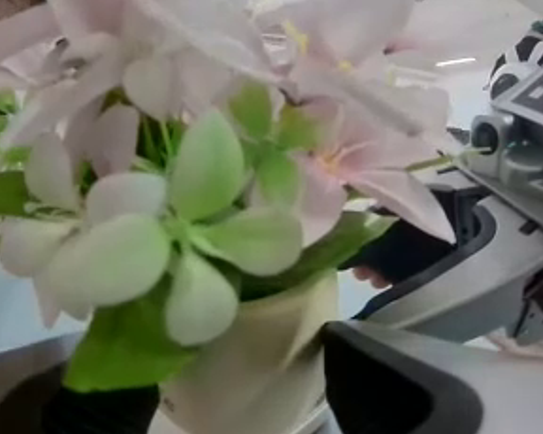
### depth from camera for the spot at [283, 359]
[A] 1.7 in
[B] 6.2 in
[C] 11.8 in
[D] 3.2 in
[D] 3.2 in

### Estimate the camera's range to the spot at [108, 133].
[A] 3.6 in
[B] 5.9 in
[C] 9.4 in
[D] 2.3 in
[D] 2.3 in

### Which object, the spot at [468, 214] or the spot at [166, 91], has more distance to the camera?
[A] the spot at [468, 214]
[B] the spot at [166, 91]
[A] the spot at [468, 214]

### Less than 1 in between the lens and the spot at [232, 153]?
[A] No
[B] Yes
[A] No

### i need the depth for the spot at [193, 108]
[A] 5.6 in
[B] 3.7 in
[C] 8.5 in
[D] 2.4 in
[D] 2.4 in

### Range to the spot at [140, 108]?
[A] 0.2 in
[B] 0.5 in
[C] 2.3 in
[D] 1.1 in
[C] 2.3 in

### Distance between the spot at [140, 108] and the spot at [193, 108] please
0.5 in

